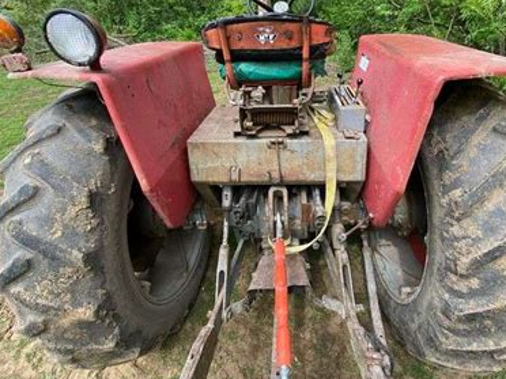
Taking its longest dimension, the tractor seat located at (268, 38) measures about 0.55 m.
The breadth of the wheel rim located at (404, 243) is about 0.29 m.
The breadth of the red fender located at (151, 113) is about 0.42 m.
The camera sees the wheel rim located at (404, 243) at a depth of 2.31 m.
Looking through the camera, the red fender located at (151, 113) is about 1.77 m away.
